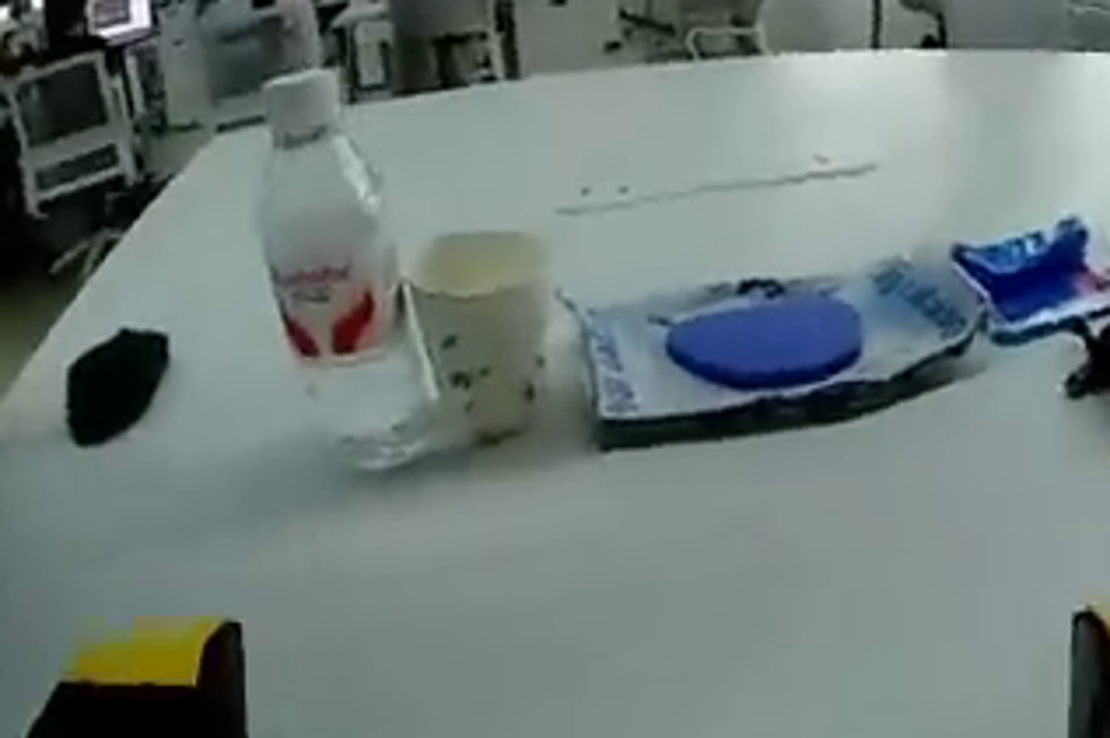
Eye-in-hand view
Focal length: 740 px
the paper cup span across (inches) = 2.0
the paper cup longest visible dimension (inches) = 3.9
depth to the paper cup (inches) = 12.1
